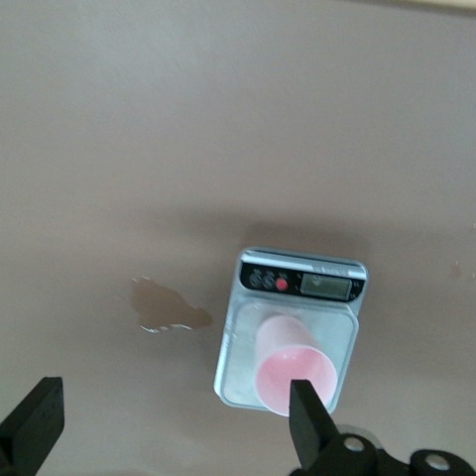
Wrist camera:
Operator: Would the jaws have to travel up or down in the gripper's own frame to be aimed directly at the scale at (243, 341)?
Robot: The gripper should go down.
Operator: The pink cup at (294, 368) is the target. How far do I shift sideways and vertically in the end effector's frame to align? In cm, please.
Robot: Move 9.3 cm right and 6.9 cm down.
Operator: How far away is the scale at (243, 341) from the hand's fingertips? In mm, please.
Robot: 279 mm from the fingertips.
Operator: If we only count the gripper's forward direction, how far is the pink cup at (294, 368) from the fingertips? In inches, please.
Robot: 7.1 in.
